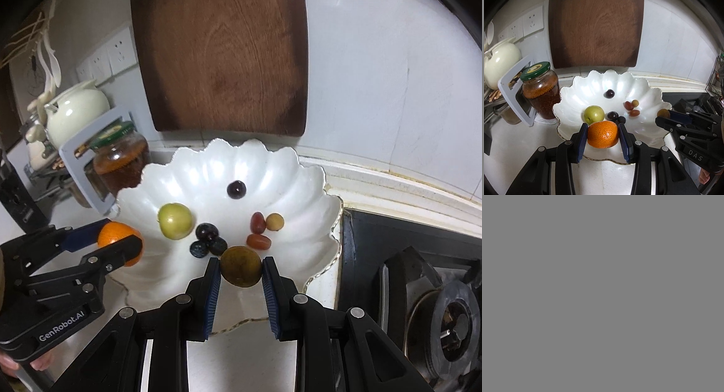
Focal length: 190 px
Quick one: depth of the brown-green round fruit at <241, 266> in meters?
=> It's 0.106 metres away.
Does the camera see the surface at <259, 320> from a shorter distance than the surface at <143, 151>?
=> Yes
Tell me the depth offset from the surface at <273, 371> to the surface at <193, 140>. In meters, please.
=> About 0.238 metres.
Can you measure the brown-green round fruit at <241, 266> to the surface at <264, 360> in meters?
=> Roughly 0.122 metres in a straight line.
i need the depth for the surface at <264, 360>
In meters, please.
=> Its depth is about 0.135 metres.
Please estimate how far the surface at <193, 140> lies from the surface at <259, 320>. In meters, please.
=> Close to 0.333 metres.
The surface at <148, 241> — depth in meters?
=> 0.236 metres or so.
